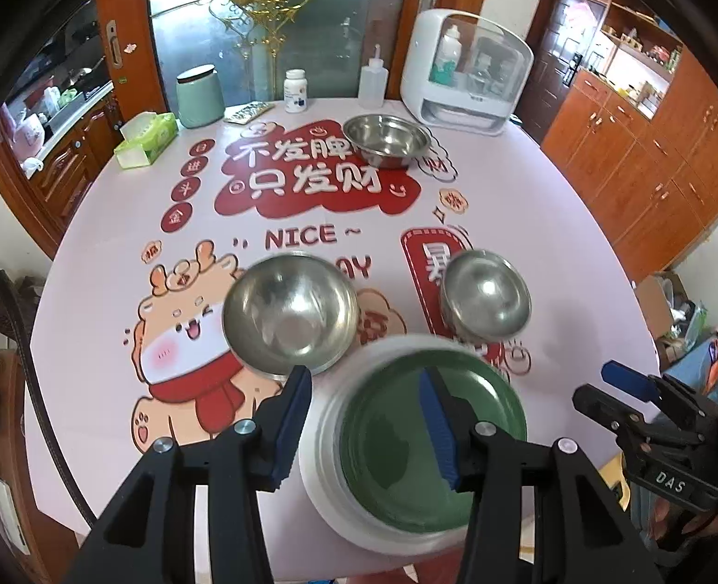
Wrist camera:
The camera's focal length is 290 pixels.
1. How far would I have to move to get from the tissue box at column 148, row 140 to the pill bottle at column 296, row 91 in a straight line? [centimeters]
33.0 cm
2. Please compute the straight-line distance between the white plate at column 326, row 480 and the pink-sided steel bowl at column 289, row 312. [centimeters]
16.3 cm
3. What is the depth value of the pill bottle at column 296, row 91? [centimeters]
49.6 cm
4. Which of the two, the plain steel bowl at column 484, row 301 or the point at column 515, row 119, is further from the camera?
The point at column 515, row 119
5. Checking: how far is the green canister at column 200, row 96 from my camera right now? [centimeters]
44.3 cm
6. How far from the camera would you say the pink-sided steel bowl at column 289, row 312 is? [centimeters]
27.2 cm
